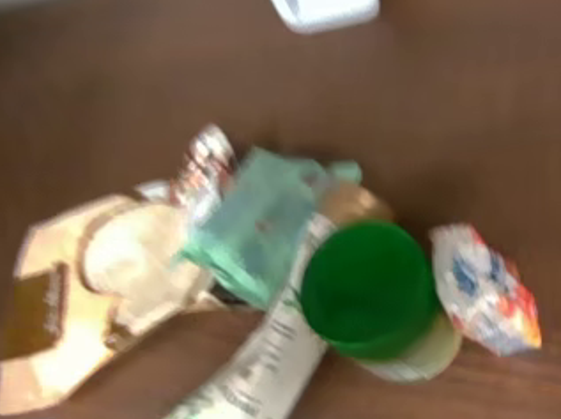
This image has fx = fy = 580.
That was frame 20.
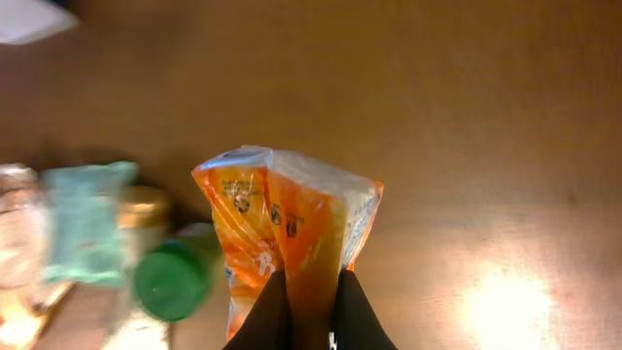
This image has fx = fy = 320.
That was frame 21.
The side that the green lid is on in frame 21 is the left.
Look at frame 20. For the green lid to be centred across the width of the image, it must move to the left.
